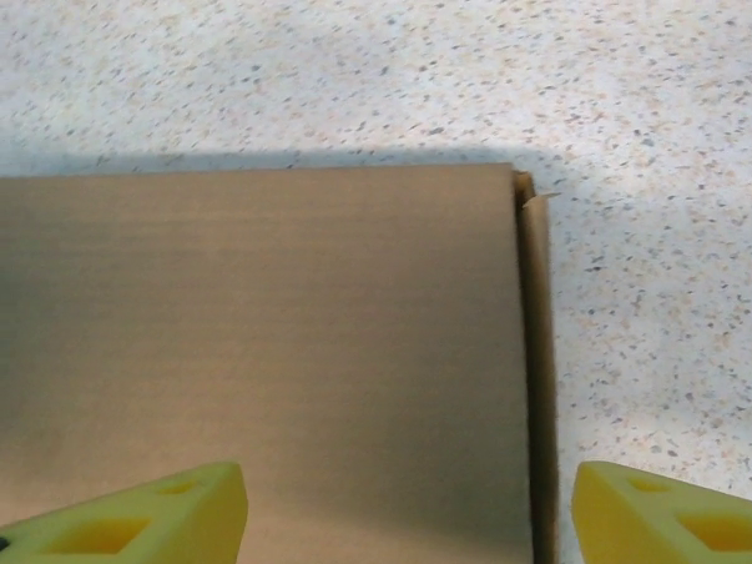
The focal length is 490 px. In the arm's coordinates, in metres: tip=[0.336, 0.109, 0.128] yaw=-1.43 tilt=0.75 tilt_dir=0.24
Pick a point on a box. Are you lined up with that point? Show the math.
Box: pixel (333, 330)
Where the gripper would land, going straight down: (423, 473)
Gap right in the picture ≈ -0.029 m
Gap up in the picture ≈ 0.045 m
Picture right, in the arm's axes = (cos(yaw), sin(yaw)) = (cos(-1.43), sin(-1.43)) = (0.140, -0.990)
Picture up, in the arm's axes = (-sin(yaw), cos(yaw)) = (0.990, 0.140)
Move = gap right * picture right + gap up * picture up = -0.029 * (0.140, -0.990) + 0.045 * (0.990, 0.140) = (0.040, 0.035) m
Target = tip + move = (0.336, 0.109) + (0.040, 0.035) = (0.376, 0.144) m
Length of the move = sqrt(0.040^2 + 0.035^2) = 0.053 m
Lined up (within 0.02 m)? 0.053 >= 0.02, so no
